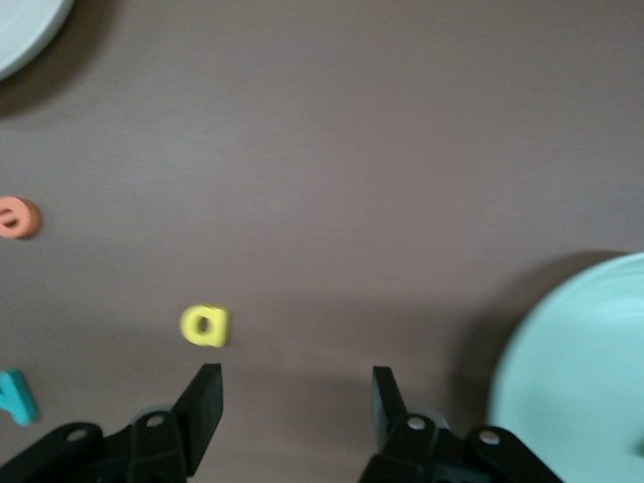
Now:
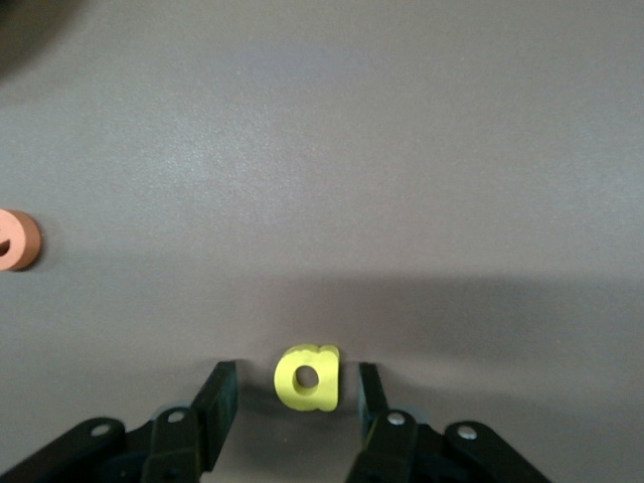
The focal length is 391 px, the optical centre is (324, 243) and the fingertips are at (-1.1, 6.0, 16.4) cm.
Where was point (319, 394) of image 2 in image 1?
[212, 336]
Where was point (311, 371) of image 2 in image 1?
[207, 321]
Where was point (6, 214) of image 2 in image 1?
[17, 201]
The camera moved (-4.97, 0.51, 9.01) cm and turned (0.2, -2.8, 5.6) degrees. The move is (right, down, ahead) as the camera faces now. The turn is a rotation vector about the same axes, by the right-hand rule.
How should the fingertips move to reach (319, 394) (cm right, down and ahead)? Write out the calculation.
In image 1: (212, 336)
Lens distortion: small
Corrected for the turn = (212, 336) rotated by (-0.2, 2.8, -5.6) degrees = (242, 346)
Parallax in x = 242 - 319 = -77 px
Pixels from centre = 242 - 324 = -82 px
Depth = (focal length * move right - pixels from centre * move ahead) / parallax = (391 * (-4.97) - (-82) * 9.01) / (-77) = (-1943.27 - (-738.82)) / (-77) = -1204.45 / (-77) = 15.6 cm
Right of the camera = (x - centre x) * depth / focal length = (319 - 324) * 15.6 / 391 = -0.2 cm
Down from the camera = (y - centre y) * depth / focal length = (394 - 243) * 15.6 / 391 = 6.0 cm
Offset = (right, down, depth) - fingertips = (-0.2, 6.0, 15.6) - (-1.1, 6.0, 16.4) = (0.9, 0.0, -0.8) cm
Between the fingers? yes
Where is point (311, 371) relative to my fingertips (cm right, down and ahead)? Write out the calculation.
In image 1: (207, 321)
Lens distortion: small
Corrected for the turn = (207, 321) rotated by (-0.2, 2.8, -5.6) degrees = (236, 331)
Parallax in x = 236 - 311 = -75 px
Pixels from centre = 236 - 324 = -88 px
Depth = (focal length * move right - pixels from centre * move ahead) / parallax = (391 * (-4.97) - (-88) * 9.01) / (-75) = (-1943.27 - (-792.88)) / (-75) = -1150.39 / (-75) = 15.3 cm
Right of the camera = (x - centre x) * depth / focal length = (311 - 324) * 15.3 / 391 = -0.5 cm
Down from the camera = (y - centre y) * depth / focal length = (371 - 243) * 15.3 / 391 = 5.0 cm
Offset = (right, down, depth) - fingertips = (-0.5, 5.0, 15.3) - (-1.1, 6.0, 16.4) = (0.6, -1.0, -1.1) cm
Between the fingers? maybe
